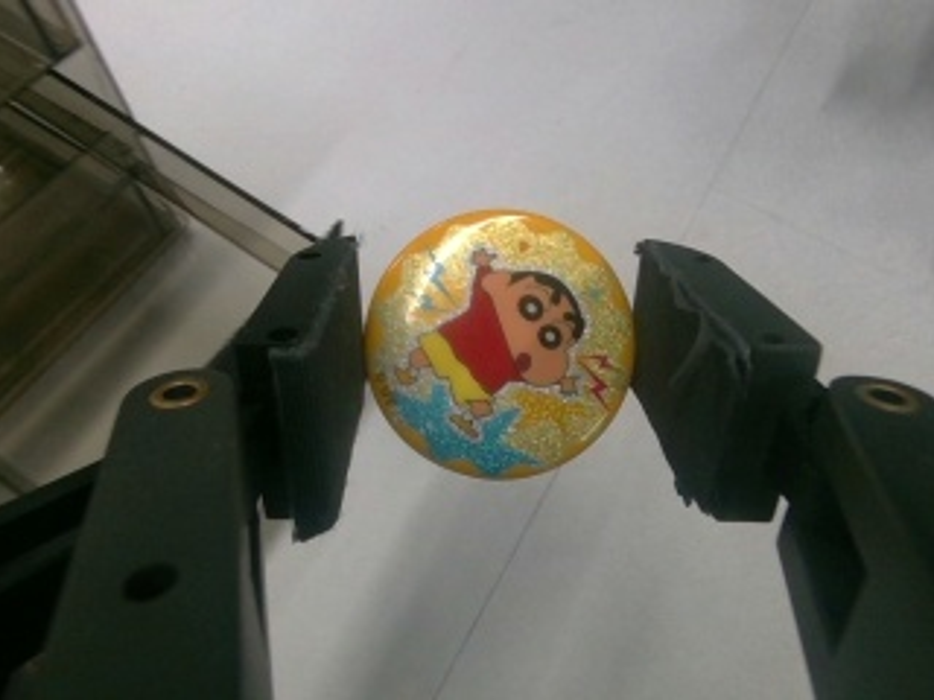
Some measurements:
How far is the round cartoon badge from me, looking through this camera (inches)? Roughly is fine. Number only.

4

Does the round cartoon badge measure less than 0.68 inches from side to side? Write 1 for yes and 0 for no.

0

